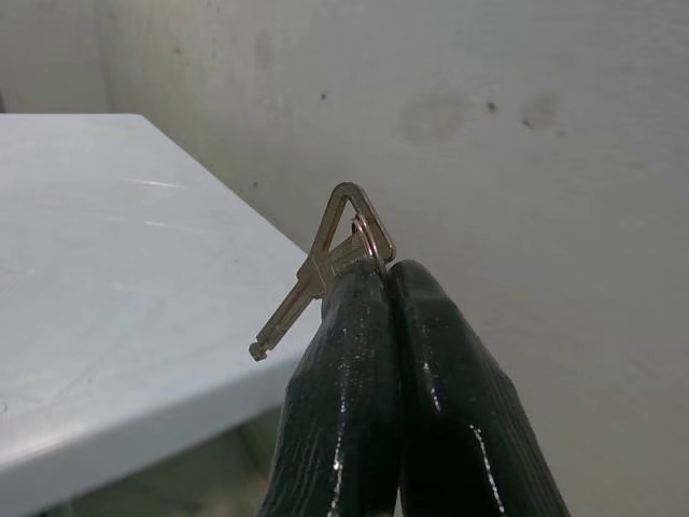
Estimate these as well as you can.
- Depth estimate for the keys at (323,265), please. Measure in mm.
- Roughly 112 mm from the viewpoint.
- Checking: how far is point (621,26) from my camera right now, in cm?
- The depth is 24.5 cm.
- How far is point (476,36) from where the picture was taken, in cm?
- About 32.1 cm from the camera.
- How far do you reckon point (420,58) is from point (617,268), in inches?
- Roughly 9.0 in in a straight line.
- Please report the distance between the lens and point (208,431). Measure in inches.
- Roughly 9.6 in.
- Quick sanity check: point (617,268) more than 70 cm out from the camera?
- no
